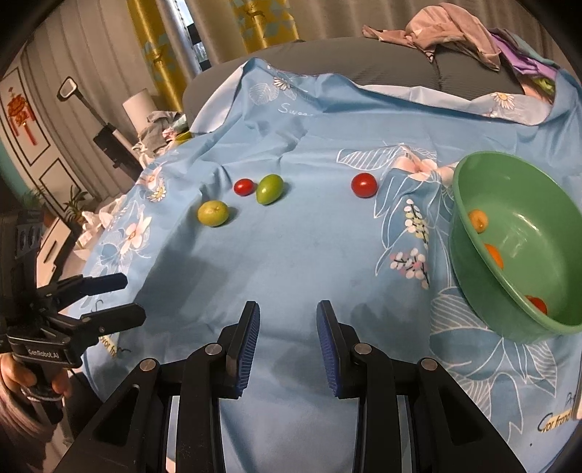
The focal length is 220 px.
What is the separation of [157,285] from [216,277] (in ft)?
0.243

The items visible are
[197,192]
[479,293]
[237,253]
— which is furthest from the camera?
[197,192]

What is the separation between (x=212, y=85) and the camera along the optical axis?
518 millimetres

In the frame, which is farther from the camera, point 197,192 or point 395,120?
point 395,120

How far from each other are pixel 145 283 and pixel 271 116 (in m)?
0.473

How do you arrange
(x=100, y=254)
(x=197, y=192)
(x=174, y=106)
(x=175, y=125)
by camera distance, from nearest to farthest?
(x=197, y=192), (x=100, y=254), (x=175, y=125), (x=174, y=106)

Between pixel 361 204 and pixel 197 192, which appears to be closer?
pixel 361 204

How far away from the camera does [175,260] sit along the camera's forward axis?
0.257m

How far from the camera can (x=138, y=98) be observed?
74.7 centimetres

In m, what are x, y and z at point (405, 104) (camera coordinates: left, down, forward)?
(-0.273, -0.342, 0.398)

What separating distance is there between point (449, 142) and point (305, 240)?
331 mm

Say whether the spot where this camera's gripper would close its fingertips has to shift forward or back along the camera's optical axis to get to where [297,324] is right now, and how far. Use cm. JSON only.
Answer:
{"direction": "forward", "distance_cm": 5.6}

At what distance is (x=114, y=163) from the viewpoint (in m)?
1.002

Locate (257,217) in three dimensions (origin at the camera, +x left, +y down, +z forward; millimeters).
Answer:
(42, -42, 288)

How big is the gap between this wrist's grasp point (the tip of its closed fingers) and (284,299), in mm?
76

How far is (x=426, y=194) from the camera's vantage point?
0.676 ft

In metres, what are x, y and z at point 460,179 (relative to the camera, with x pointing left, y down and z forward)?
(-0.157, -0.064, 0.155)

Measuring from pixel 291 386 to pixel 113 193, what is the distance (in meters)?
2.260

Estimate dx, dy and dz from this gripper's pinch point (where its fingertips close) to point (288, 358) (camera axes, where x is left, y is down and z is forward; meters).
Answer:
(0.002, 0.041, 0.017)

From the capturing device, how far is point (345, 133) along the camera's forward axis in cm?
37.3

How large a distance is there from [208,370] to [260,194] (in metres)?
0.247

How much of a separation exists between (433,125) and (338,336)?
18.60 inches

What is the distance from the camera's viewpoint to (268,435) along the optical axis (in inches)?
5.01

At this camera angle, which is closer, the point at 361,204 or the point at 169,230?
the point at 361,204

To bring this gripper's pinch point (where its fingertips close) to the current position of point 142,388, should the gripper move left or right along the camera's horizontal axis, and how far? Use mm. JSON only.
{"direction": "left", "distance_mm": 49}

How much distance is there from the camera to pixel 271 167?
0.318 meters

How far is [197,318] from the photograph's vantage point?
21.1 centimetres
